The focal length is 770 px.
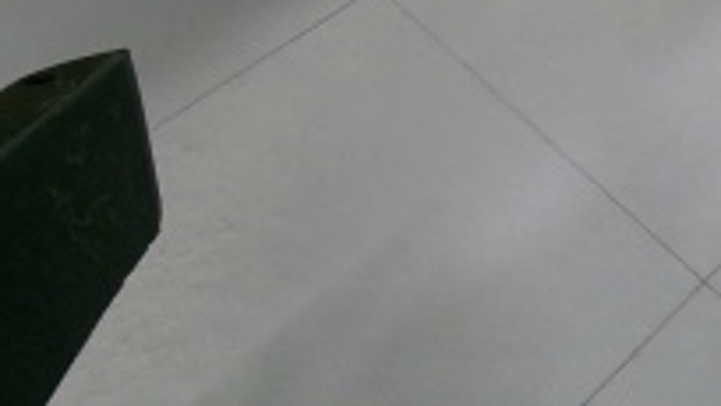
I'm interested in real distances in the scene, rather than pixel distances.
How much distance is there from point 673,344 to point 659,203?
0.090ft

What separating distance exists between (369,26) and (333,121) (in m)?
0.025

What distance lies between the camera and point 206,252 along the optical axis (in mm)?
143

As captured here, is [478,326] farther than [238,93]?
No

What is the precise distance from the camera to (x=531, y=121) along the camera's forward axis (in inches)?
5.94

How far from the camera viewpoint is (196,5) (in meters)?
0.170

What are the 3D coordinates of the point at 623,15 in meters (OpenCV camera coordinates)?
(0.058, -0.041, 0.161)

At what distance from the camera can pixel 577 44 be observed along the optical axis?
15.9cm

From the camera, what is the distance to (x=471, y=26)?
0.163 metres

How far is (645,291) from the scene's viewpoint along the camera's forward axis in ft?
0.438

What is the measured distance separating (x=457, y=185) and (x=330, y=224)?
0.98 inches

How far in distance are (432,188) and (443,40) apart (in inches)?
1.41

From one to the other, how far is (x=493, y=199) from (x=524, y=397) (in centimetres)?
3.7

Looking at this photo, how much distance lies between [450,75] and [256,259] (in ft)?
0.178

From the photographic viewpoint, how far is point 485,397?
0.418 feet

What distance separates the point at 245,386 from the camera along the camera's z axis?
0.132m

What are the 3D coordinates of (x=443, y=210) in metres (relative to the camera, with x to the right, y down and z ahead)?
(0.016, 0.001, 0.144)

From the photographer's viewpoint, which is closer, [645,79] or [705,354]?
[705,354]

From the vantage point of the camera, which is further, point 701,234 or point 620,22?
point 620,22

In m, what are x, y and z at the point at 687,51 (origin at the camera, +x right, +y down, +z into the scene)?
(0.070, -0.032, 0.156)

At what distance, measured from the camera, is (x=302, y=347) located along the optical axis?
13.4 cm
